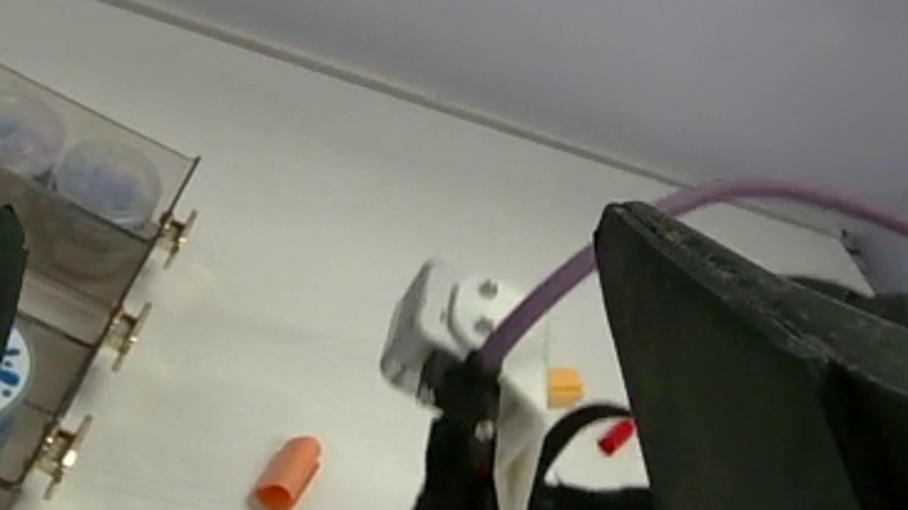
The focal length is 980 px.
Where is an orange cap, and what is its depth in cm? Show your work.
Pixel: (284, 478)
Edges: (266, 508), (313, 437)
Size in the image = √((313 - 266)² + (508 - 437)²) = 85 px
Actual size ≈ 4.3 cm
Distance = focal length · actual size / size in the image = 980 · 4.3 / 85 = 49.6 cm
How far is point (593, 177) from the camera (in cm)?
91.1
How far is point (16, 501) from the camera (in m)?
0.445
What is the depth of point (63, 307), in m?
0.537
